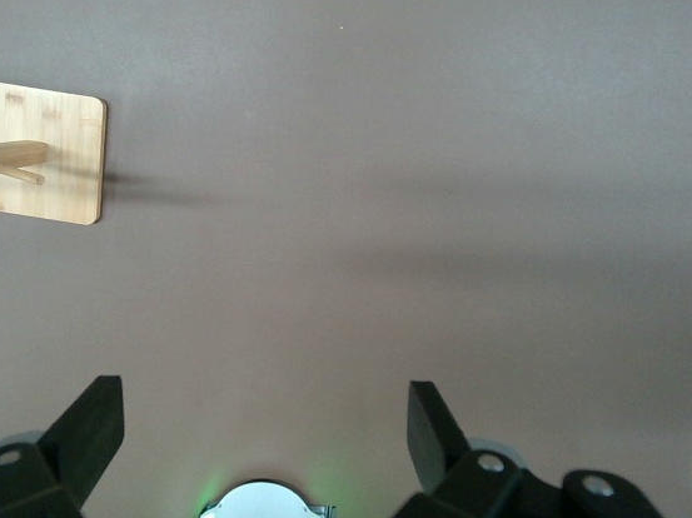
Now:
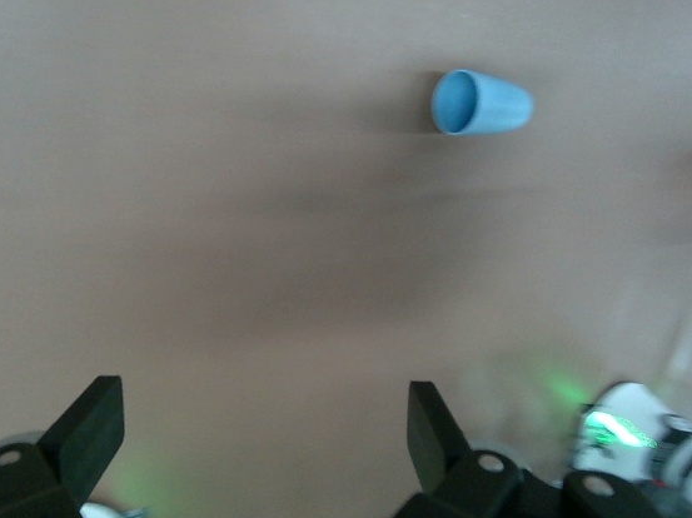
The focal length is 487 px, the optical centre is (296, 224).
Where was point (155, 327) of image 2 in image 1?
[359, 329]
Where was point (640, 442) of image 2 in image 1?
out of view
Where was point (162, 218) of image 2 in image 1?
[375, 228]
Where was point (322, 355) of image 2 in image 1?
[519, 385]
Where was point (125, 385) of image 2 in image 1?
[328, 380]
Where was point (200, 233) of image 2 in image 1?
[408, 245]
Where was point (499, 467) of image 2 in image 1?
on the gripper
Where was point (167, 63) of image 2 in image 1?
[391, 92]
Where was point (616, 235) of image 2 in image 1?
out of view
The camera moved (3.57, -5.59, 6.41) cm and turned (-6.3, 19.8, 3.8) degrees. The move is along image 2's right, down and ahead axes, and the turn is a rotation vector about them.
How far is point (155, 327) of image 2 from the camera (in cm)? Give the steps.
Same point in image 1: (359, 329)
Lens distortion: small
Corrected for the turn = (359, 329) rotated by (6.3, -19.8, -3.8) degrees = (194, 276)
Shift in y = 276 − 327 = -51 px
Pixels from centre = 276 − 224 = 52 px
Depth = (focal length × move down − pixels from centre × move ahead) ÷ shift = (487 × (-5.59) − 52 × 6.41) ÷ (-51) = (-2722.33 − 333.32) ÷ (-51) = -3055.65 ÷ (-51) = 59.9 cm
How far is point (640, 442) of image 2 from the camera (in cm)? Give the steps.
Same point in image 1: out of view, so can't triangulate
Depth ≈ 91.6 cm
